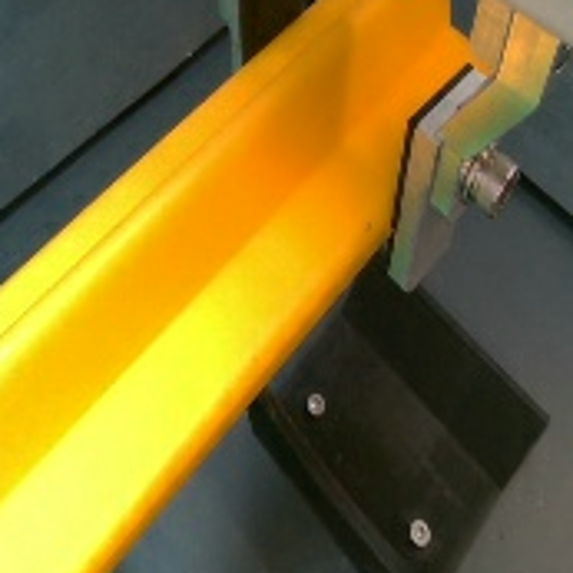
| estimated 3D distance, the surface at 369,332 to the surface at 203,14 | 24.2 cm |
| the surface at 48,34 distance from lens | 36.4 cm |
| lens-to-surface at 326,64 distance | 11.6 cm |
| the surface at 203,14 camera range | 41.7 cm |
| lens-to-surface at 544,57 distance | 8.7 cm |
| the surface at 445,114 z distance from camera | 10.0 cm |
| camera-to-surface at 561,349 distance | 31.4 cm |
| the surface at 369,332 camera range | 31.4 cm |
